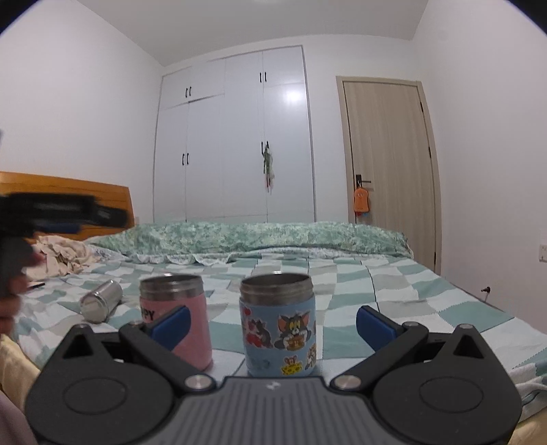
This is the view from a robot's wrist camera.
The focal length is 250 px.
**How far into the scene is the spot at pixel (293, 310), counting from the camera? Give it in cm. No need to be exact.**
24 cm.

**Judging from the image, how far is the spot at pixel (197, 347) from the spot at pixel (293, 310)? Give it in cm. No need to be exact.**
13 cm.

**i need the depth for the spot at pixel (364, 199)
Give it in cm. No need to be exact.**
216 cm.

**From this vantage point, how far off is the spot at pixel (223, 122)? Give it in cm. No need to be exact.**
240 cm.

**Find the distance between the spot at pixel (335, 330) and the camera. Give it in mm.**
379 mm.

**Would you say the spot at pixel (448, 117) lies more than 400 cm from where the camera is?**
No.

